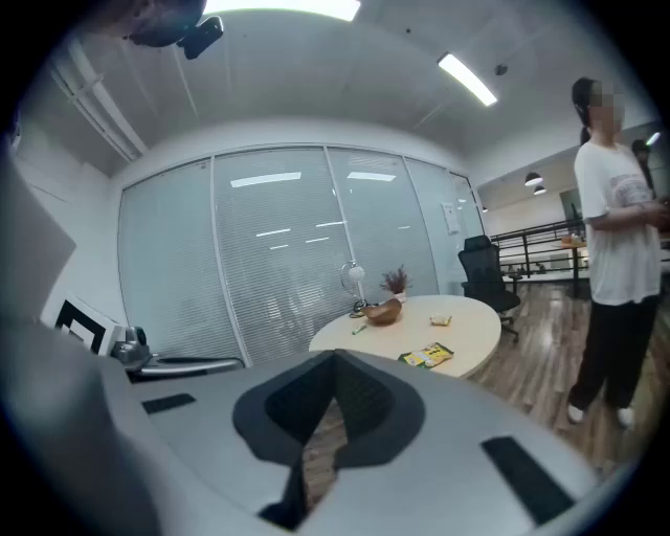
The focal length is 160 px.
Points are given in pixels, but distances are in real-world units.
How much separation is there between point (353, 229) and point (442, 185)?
1.895 m

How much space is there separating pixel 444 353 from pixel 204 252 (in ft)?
4.871

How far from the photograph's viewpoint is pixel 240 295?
1.052 m

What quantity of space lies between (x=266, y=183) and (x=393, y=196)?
1.294 m

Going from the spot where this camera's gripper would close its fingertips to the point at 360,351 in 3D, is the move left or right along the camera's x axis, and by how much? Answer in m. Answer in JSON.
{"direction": "right", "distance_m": 0.106}

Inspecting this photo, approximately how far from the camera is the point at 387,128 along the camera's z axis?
5.566ft

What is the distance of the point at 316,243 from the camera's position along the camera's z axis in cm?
128.3

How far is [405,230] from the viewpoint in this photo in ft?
5.327

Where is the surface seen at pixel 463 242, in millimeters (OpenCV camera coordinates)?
(2017, -444, 2108)

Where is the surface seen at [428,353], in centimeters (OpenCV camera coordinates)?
(30.4, 27.6, 44.5)

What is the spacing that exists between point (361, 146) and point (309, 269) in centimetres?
148.9

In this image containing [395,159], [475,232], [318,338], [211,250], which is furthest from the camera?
[475,232]

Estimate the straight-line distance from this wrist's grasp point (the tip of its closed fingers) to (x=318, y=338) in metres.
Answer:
0.821

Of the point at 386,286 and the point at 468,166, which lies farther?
the point at 468,166

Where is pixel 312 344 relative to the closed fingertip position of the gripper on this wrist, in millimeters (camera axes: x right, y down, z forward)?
(-121, 343, 677)

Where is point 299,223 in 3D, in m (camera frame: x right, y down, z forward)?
(-0.302, -0.382, 1.244)

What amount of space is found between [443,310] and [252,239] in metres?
1.353

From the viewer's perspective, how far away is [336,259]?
4.379 ft

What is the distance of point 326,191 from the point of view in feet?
4.389

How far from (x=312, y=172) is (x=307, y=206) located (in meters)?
0.363

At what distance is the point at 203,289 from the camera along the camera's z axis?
947 millimetres

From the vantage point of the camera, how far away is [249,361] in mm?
1030

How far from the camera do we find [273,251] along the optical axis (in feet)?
3.805

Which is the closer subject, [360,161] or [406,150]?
[360,161]

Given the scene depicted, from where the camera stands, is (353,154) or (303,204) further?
(353,154)

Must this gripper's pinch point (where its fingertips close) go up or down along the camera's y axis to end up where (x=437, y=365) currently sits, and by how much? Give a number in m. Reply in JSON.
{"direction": "down", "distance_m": 0.232}

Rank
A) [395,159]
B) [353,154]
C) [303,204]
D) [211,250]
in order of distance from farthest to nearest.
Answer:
[395,159], [353,154], [303,204], [211,250]
